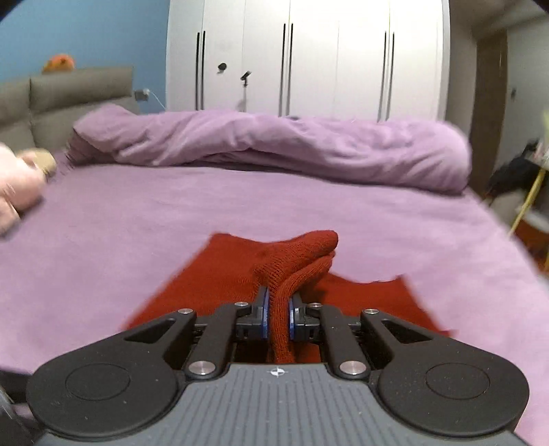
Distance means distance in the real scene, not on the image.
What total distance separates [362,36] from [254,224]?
191.3 cm

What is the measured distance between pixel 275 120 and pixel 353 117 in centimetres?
134.9

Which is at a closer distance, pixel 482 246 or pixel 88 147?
pixel 482 246

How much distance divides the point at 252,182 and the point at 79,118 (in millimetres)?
1303

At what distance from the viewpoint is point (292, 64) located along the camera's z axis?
5.588 ft

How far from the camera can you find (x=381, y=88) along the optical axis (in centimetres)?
162.3

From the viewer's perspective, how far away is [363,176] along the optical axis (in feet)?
2.239

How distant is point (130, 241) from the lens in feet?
1.300

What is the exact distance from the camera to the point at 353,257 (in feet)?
1.231

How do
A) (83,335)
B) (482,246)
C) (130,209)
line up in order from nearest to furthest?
(83,335)
(482,246)
(130,209)

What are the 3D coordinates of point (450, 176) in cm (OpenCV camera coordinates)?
(50.8, -16.5, 61.5)

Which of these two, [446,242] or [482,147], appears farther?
[482,147]

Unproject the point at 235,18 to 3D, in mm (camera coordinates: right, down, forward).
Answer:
(-368, -1817, 1559)

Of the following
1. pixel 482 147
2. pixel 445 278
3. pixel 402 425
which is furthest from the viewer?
pixel 482 147

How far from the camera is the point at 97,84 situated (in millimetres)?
1097

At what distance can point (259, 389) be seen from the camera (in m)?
0.049

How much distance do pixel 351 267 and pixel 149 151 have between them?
80.9 centimetres

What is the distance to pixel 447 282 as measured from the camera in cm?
31.4

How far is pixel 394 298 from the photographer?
0.797 feet

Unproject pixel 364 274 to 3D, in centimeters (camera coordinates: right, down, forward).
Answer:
(12.1, 5.9, 33.9)

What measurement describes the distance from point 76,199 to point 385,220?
2.632 feet

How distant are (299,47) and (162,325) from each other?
215.1cm
